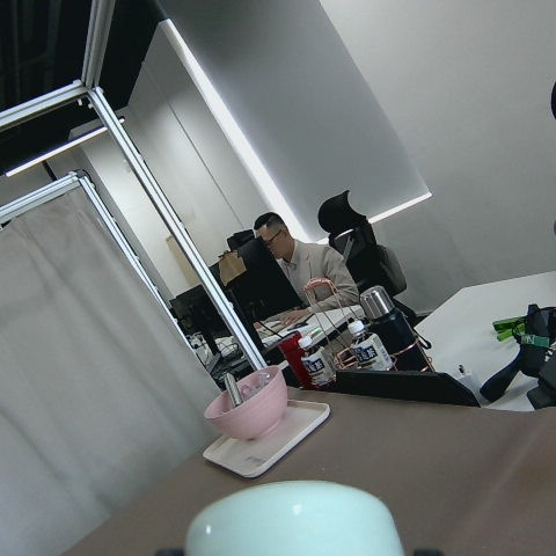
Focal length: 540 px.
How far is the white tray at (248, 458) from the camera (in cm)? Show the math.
Real span ≈ 25.6 cm
Edge pixels: (222, 465), (329, 408)
Span in the image = sqrt((329 - 222)^2 + (465 - 408)^2) = 121 px
Distance = focal length * real span / span in the image = 540 * 25.6 / 121 = 114.2 cm
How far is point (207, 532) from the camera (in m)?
0.132
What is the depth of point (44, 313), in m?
1.818
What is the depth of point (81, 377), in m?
1.818
